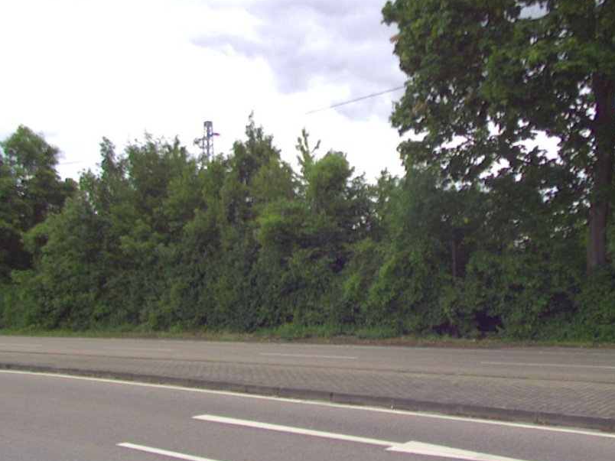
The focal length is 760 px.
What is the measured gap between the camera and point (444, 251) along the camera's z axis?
74.2 feet

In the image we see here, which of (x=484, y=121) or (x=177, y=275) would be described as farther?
(x=177, y=275)

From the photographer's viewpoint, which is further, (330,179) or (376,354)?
(330,179)

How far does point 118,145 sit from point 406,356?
17.3 metres

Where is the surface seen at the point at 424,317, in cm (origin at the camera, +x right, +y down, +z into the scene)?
(338, 246, 2196)

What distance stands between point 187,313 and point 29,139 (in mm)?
15954

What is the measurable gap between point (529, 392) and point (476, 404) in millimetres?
1316

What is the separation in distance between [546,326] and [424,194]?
471 cm

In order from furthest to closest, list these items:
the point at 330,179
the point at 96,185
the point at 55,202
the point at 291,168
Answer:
the point at 55,202, the point at 96,185, the point at 291,168, the point at 330,179

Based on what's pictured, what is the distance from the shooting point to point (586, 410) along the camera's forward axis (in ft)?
26.3

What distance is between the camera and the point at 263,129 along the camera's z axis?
3106 centimetres

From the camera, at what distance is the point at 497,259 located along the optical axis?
20.5 m

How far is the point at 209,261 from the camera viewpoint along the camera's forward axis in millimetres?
26721

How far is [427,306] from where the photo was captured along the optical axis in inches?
867

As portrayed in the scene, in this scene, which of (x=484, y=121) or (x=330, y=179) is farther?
(x=330, y=179)

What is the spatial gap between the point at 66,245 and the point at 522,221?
18579 mm

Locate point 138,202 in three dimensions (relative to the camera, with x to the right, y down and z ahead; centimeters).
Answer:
(-654, -102, 2967)

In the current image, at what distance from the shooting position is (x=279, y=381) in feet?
38.3

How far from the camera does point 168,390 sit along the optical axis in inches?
461

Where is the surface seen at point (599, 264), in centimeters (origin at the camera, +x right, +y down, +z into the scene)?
(773, 87, 2009)

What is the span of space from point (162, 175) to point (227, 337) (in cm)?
836

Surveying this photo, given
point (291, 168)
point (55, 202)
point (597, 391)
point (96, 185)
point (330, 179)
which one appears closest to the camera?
point (597, 391)

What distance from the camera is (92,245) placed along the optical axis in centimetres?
3118
